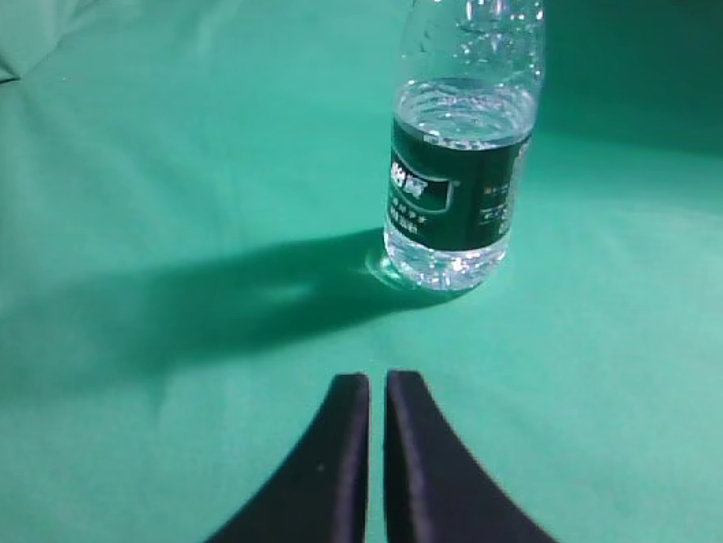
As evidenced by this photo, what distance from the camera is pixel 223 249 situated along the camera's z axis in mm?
344

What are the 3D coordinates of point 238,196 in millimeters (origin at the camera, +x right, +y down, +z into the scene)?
(-69, -42, 378)

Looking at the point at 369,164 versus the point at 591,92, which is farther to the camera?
the point at 591,92

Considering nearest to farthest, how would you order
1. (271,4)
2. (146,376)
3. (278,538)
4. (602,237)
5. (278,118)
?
(278,538) → (146,376) → (602,237) → (278,118) → (271,4)

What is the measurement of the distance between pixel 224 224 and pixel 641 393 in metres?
0.218

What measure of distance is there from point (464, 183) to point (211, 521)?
0.512ft

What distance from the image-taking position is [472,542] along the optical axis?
70 millimetres

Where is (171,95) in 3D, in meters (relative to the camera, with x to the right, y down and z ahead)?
(-0.131, -0.122, 0.464)

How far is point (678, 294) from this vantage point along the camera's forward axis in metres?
0.329

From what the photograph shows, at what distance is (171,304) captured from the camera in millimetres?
314

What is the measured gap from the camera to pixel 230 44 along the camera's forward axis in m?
0.528

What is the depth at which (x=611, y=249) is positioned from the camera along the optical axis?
0.353 metres

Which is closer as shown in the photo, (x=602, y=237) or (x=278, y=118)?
(x=602, y=237)

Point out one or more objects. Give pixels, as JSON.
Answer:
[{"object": "clear water bottle", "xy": [464, 145]}]

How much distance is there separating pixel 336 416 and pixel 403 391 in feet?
0.044

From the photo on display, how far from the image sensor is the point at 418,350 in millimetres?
297

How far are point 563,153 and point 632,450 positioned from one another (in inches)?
8.53

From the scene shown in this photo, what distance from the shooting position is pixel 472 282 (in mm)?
317
